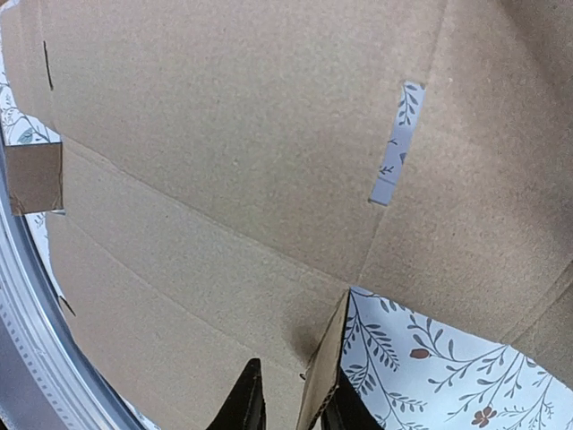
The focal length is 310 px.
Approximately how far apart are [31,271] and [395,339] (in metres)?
0.317

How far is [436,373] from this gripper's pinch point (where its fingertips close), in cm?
10.8

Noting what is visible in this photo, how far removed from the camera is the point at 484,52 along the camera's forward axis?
93mm

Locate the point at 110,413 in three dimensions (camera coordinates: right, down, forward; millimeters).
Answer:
(-174, 195, 219)

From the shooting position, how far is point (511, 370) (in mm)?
135

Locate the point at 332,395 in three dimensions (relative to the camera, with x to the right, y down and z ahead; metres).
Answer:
(0.012, 0.048, 0.070)

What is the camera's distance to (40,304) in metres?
0.221

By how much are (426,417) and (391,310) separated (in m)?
0.085

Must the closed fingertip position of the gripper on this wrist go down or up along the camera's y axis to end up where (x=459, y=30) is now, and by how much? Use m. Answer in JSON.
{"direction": "up", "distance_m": 0.126}

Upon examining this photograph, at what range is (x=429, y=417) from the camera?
0.492ft

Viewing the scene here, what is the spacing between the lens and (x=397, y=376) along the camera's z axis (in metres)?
0.152

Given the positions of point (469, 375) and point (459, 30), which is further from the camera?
point (469, 375)

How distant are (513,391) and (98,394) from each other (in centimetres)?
34.5

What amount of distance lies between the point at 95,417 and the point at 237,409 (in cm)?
30.1

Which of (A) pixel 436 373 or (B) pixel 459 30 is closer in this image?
(B) pixel 459 30

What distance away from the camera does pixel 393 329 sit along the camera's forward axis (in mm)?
149

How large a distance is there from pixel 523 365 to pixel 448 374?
0.172ft

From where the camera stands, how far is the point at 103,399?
22.0 centimetres

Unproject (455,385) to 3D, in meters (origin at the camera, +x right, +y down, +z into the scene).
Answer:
(0.100, 0.103, 0.144)

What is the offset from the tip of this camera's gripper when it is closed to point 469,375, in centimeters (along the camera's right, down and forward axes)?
(10.7, 4.4, 4.9)

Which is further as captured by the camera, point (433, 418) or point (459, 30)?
point (433, 418)

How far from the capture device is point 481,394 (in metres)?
0.141

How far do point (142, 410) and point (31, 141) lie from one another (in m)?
0.250

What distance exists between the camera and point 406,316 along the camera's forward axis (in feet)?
0.482
